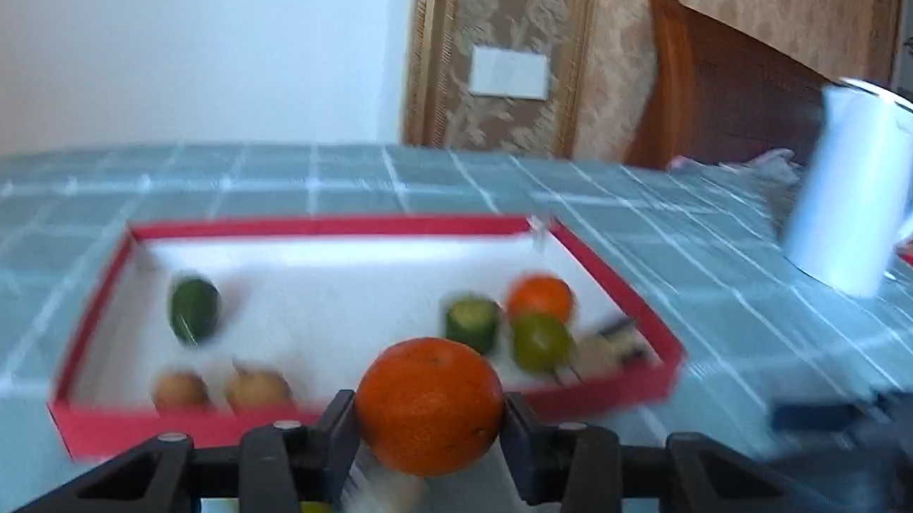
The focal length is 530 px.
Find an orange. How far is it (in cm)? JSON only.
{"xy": [428, 399], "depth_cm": 12.5}
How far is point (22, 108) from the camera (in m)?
0.629
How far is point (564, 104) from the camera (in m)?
1.022
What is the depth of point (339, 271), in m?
0.356
